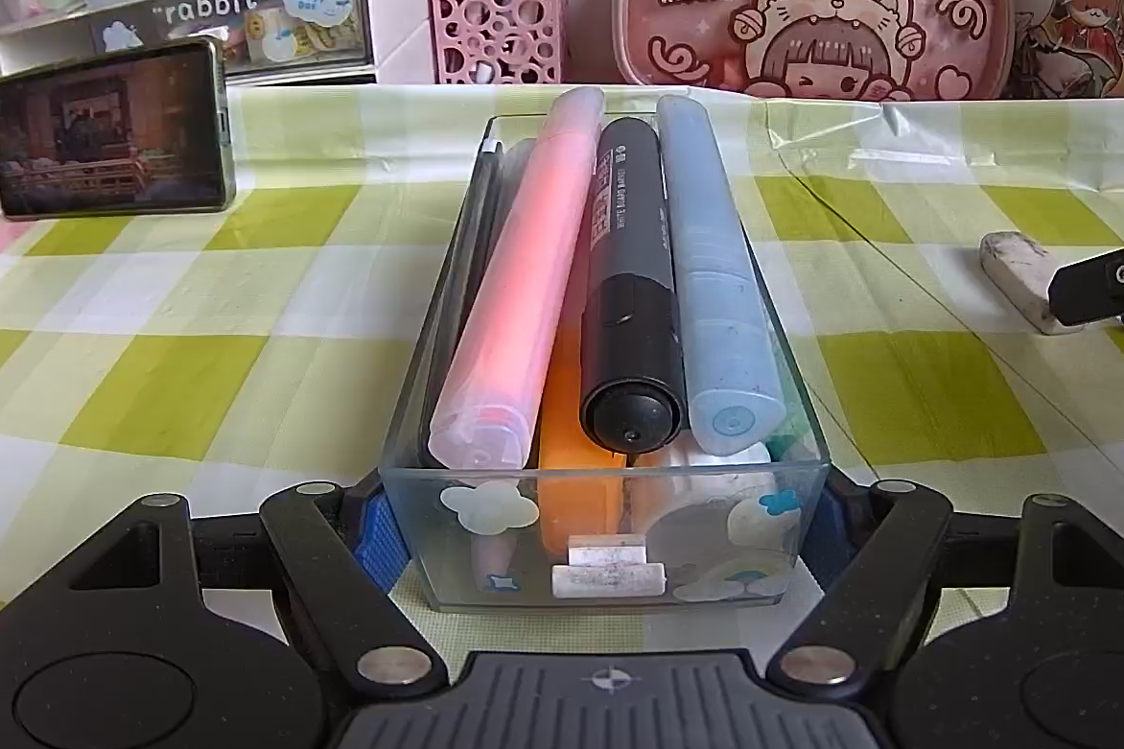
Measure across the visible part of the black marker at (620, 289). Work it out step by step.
Real size ≈ 1.6 cm
Opposite edges: (587, 291), (674, 286)
Size in pixels = √((674 - 587)² + (291 - 286)²) = 87 px
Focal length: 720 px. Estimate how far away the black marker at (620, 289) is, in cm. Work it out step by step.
Depth = focal length × real size / size in pixels = 720 × 1.6 / 87 = 13.2 cm
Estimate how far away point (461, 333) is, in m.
0.13
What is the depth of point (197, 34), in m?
0.26
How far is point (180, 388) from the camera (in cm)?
18.2
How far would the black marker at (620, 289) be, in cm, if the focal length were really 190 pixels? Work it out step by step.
Depth = focal length × real size / size in pixels = 190 × 1.6 / 87 = 3.5 cm
